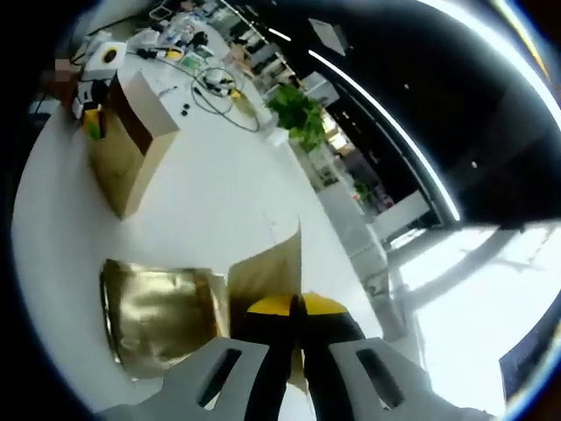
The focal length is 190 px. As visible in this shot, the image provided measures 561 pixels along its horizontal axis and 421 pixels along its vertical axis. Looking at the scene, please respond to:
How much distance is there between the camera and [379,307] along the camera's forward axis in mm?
1223

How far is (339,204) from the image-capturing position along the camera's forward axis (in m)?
1.154

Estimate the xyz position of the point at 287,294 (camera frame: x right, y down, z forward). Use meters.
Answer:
(-0.004, 0.054, 0.112)

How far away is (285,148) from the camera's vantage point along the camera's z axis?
1121mm

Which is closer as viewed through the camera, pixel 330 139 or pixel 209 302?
pixel 209 302

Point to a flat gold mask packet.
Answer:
[270, 267]

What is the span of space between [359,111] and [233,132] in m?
5.432

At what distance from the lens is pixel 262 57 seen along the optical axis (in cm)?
443.4

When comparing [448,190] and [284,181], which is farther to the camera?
[448,190]

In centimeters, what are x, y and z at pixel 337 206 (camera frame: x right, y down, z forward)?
(26.6, -2.7, 115.5)

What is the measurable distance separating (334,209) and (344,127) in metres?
4.890

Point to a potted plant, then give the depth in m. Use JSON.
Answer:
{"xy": [298, 110], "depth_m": 0.755}

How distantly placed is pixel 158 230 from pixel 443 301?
7.347 ft

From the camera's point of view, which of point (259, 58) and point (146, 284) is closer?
point (146, 284)

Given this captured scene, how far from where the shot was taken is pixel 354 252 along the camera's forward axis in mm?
1047

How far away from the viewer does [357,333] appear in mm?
66

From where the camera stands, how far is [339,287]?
673mm

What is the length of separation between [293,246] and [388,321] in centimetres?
158.4

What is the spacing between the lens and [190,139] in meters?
0.384
